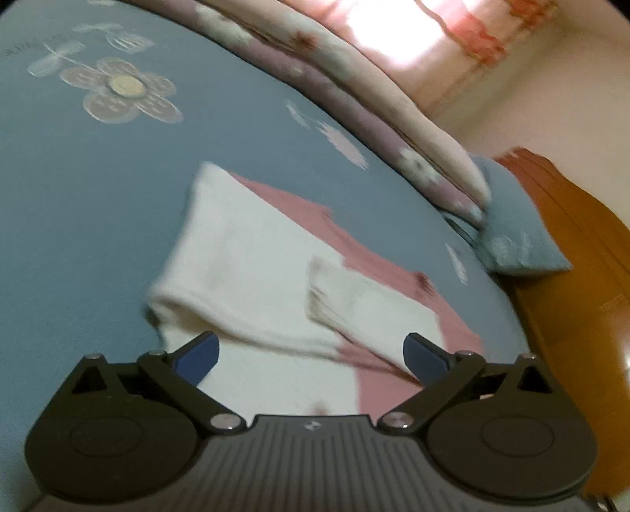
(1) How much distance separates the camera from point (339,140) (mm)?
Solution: About 611mm.
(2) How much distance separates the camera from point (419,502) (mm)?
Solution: About 35mm.
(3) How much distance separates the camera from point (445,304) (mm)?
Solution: About 427mm.
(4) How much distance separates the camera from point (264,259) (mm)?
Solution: About 217mm.
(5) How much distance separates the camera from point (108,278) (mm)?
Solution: About 142mm.
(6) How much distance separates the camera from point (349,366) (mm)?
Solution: About 225mm.
